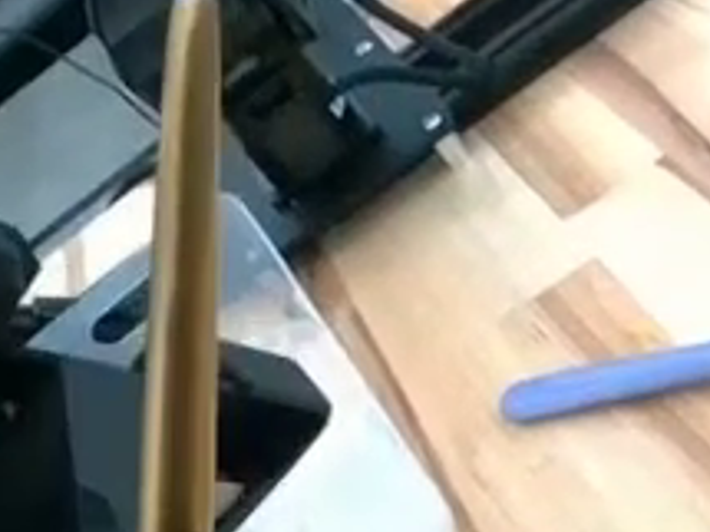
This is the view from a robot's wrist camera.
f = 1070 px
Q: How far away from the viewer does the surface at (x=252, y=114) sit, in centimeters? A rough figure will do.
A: About 55 centimeters
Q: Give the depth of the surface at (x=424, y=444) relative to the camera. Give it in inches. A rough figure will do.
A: About 18 inches
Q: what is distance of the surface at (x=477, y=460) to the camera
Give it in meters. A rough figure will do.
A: About 0.43 meters
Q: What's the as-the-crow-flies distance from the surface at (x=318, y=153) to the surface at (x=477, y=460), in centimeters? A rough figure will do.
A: About 20 centimeters
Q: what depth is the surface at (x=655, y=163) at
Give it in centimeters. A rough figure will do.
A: About 50 centimeters
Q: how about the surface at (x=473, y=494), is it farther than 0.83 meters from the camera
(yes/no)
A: No
